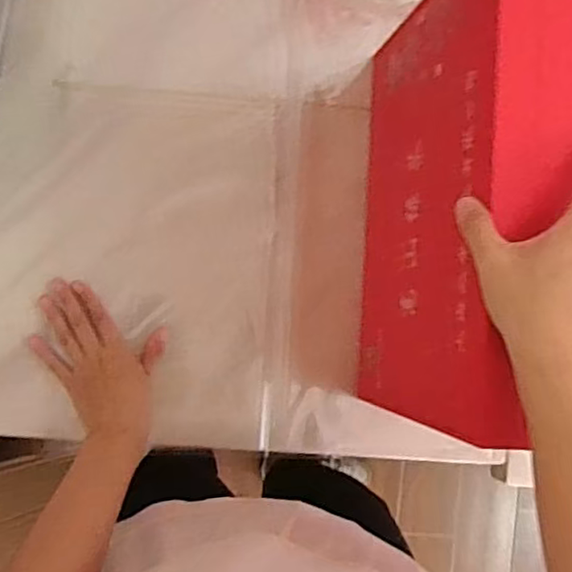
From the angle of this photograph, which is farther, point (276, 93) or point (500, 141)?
point (276, 93)

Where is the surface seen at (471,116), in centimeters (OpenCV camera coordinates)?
(12.9, -11.8, 44.8)

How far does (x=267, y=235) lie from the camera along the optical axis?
642mm

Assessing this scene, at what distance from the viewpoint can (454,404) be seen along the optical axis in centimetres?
44.1

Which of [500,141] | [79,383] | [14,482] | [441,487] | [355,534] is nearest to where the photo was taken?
[500,141]

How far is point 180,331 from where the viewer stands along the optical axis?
0.61 meters

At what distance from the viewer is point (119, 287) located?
1.976 feet

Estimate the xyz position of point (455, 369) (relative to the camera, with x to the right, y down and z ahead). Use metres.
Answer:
(0.118, 0.059, 0.445)

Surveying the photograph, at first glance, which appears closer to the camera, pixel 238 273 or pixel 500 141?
pixel 500 141

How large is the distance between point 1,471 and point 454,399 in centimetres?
59.3

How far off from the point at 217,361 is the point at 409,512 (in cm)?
96.2

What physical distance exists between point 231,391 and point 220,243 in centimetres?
15.1

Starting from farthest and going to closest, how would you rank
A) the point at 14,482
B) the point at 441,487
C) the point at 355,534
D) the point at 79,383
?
the point at 441,487, the point at 14,482, the point at 79,383, the point at 355,534

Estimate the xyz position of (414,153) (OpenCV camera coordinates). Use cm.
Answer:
(10.8, -11.2, 53.6)

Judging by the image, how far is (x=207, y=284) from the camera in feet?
2.06

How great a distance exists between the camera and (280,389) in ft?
2.09

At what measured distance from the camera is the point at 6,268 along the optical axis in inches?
22.48

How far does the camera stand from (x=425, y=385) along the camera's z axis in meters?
0.48

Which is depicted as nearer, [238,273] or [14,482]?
[238,273]

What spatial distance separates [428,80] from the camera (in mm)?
525

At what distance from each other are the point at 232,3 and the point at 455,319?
16.47 inches

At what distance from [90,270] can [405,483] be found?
3.401ft

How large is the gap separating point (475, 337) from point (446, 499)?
3.724 ft
